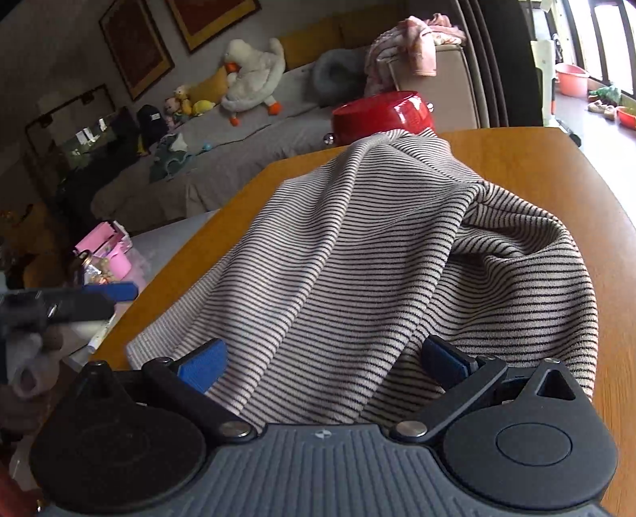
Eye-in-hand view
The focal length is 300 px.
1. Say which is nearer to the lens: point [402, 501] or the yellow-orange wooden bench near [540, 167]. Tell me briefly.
Point [402, 501], I think.
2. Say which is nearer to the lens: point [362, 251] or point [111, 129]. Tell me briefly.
Point [362, 251], I think.
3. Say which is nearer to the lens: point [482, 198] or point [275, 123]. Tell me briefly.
Point [482, 198], I think.
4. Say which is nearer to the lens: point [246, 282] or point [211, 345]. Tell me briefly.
Point [211, 345], I think.
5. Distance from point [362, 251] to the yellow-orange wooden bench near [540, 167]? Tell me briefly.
Approximately 23.9 centimetres.
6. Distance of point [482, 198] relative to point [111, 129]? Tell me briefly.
I'd say 323.6 centimetres.
